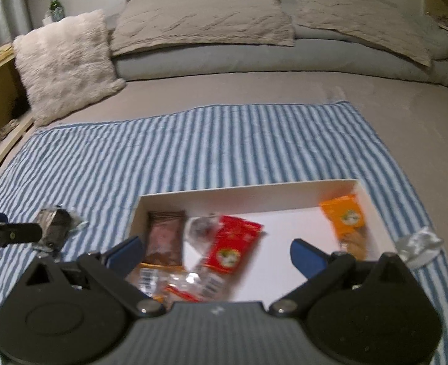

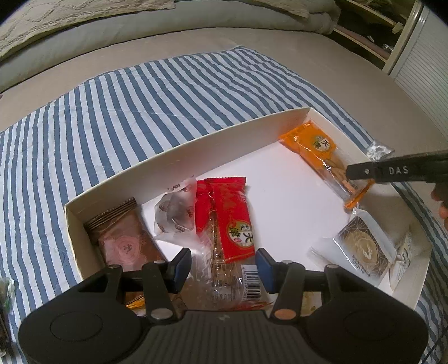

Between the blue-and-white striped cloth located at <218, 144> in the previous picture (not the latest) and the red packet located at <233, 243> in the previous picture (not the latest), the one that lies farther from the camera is the blue-and-white striped cloth.
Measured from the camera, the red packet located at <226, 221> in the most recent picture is 16 centimeters away.
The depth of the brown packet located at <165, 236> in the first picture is 29 centimeters.
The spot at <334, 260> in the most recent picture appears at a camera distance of 16 centimeters.
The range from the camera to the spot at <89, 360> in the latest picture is 3 centimeters.
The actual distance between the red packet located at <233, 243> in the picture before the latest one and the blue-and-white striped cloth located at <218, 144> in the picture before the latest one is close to 24 centimeters.
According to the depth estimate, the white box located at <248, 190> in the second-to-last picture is 31 centimeters from the camera.
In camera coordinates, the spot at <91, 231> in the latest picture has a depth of 16 centimeters.
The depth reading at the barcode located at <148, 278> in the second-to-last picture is 23 centimeters.
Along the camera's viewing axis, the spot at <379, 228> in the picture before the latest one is 24 centimeters out.
